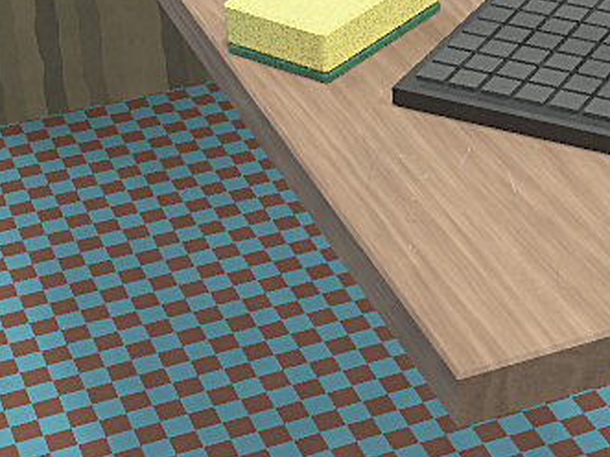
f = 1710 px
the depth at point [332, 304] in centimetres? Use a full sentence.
From the viewpoint of this photo, point [332, 304] is 202.2 cm away.
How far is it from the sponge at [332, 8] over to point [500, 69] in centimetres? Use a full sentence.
The vector from the sponge at [332, 8] to point [500, 69] has a length of 10.1 cm.
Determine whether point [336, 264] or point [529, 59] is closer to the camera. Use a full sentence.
Of point [336, 264] and point [529, 59], the camera is closer to point [529, 59].
